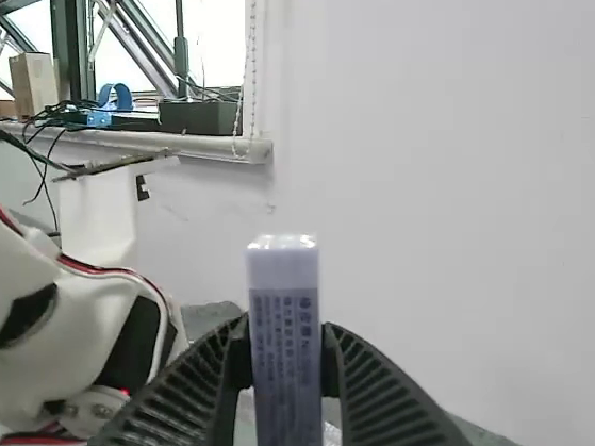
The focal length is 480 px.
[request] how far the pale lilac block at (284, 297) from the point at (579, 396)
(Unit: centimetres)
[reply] Somewhere around 41.1 cm.
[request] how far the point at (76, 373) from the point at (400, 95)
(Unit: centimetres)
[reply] Somewhere around 44.5 cm.
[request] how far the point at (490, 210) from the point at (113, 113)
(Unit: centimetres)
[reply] Somewhere around 81.1 cm.
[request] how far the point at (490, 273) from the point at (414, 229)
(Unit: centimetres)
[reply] Somewhere around 9.2 cm.
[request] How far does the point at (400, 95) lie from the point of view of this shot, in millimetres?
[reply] The point at (400, 95) sits about 512 mm away.
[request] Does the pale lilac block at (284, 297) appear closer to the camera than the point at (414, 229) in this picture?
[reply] Yes.
